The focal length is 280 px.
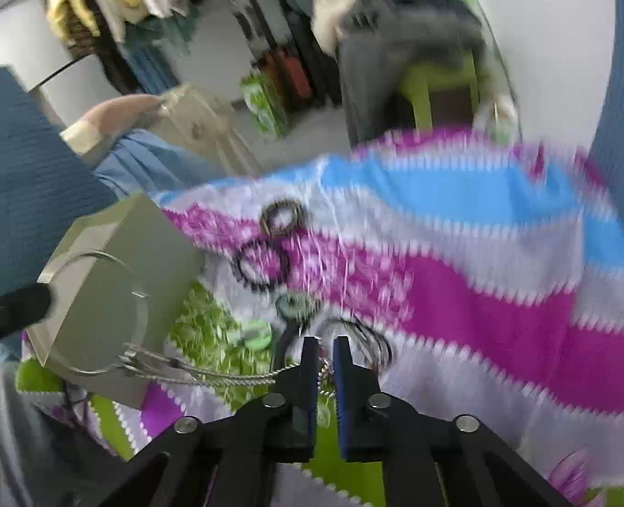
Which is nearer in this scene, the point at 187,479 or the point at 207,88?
the point at 187,479

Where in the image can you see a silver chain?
(230, 376)

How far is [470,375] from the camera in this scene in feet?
0.443

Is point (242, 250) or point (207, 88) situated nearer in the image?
point (242, 250)

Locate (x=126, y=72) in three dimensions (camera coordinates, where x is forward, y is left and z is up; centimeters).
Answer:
(118.0, 113.0, 112.4)

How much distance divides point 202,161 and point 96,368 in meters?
0.551

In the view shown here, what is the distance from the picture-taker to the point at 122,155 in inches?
18.58

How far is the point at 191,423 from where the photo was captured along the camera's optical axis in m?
0.063

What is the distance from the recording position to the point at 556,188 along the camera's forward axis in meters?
0.148

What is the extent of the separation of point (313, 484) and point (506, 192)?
0.857ft

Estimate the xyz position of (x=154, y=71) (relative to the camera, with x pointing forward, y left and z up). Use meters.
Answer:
(1.712, 1.302, 1.530)

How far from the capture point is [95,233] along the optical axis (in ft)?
1.079

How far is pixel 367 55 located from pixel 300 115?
3.681 feet

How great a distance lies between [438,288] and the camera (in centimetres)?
17.7

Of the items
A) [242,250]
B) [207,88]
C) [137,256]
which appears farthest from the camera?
[207,88]

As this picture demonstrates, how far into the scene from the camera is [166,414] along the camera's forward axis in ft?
0.614

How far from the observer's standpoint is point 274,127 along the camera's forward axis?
1.333 metres

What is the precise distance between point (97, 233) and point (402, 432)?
0.430m
